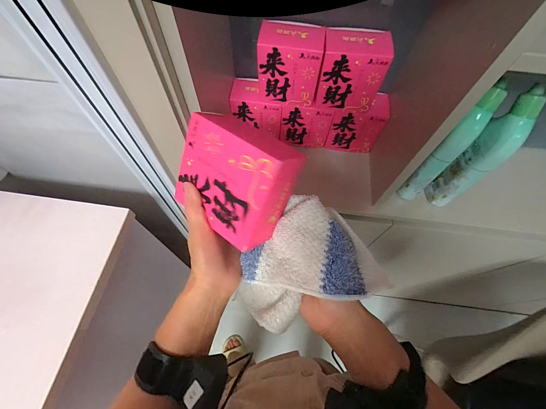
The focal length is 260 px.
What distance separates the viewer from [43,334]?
0.402m

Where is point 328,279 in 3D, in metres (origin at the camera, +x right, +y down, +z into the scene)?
(0.050, 0.067, 0.230)

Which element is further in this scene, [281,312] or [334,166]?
[334,166]

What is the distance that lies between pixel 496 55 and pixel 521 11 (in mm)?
34

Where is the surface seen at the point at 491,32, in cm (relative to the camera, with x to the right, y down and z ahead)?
(21.7, -17.1, 25.4)

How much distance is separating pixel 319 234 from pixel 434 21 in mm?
362

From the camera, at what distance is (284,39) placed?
39.7cm

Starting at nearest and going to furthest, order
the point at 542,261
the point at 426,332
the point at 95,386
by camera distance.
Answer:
the point at 95,386 < the point at 542,261 < the point at 426,332

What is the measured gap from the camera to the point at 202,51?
0.458 m

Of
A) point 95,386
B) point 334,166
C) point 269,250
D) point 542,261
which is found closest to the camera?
point 269,250

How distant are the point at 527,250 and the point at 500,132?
0.661m

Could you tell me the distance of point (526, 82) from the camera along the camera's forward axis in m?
0.340

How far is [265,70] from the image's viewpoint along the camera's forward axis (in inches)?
16.94

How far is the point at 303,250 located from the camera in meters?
0.254

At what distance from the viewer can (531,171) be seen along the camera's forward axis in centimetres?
111.9

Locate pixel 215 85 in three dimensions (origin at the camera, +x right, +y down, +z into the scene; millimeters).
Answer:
(-112, -231, 494)

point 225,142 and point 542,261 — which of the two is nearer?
point 225,142

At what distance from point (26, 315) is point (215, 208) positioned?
1.250ft

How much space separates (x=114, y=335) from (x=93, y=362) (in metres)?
0.045

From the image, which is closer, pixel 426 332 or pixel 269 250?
pixel 269 250

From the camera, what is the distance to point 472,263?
3.300ft

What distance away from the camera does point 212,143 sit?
0.248 m

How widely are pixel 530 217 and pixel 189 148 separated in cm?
157.3
